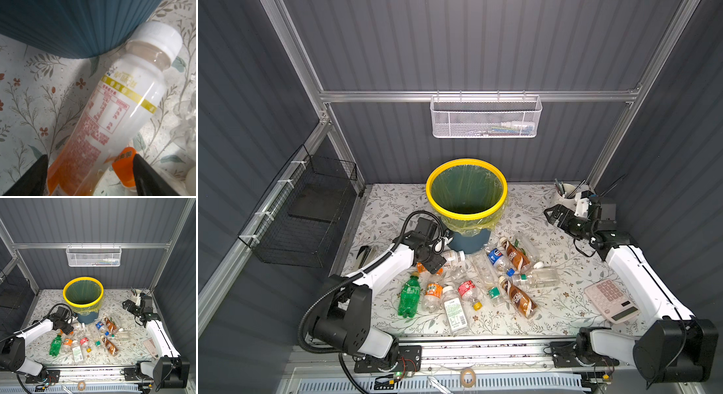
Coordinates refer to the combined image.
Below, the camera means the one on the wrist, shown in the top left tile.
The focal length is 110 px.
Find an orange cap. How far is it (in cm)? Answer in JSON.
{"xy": [122, 163], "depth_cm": 10.8}
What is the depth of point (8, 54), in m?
0.154
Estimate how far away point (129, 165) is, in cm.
10.4
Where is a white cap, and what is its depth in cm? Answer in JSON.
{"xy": [158, 36], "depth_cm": 8.1}
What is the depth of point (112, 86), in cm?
8.2
